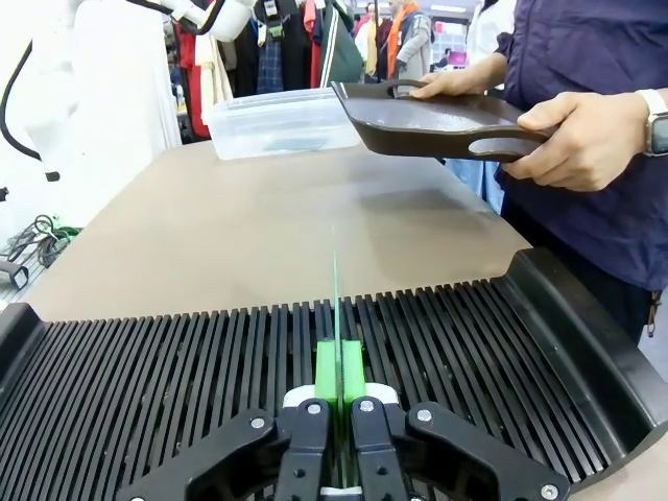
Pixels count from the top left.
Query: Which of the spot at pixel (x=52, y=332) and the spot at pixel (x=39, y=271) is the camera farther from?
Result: It would be the spot at pixel (x=39, y=271).
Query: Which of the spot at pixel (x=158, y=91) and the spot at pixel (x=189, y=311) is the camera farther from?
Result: It would be the spot at pixel (x=158, y=91).
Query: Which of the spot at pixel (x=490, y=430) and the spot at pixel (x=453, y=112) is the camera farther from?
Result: It would be the spot at pixel (x=453, y=112).
